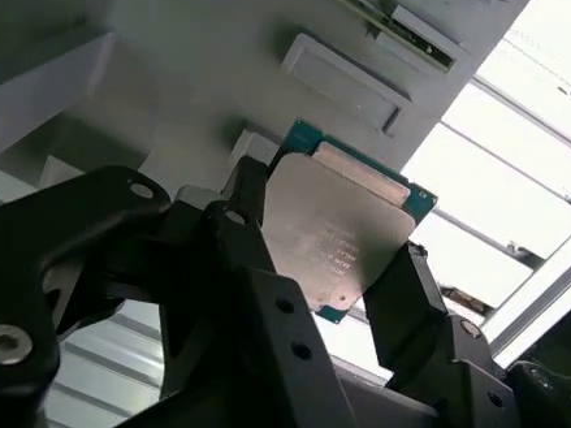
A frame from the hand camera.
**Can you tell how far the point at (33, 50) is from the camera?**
Looks like 17.8 centimeters.

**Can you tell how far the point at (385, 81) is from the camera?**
Looks like 22.7 centimeters.

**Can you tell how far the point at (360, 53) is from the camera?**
Looks like 22.5 centimeters.

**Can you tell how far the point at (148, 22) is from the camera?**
Looks like 22.4 centimeters.

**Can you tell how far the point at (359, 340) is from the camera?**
Looks like 30.9 centimeters.

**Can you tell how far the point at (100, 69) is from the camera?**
Looks like 23.2 centimeters.

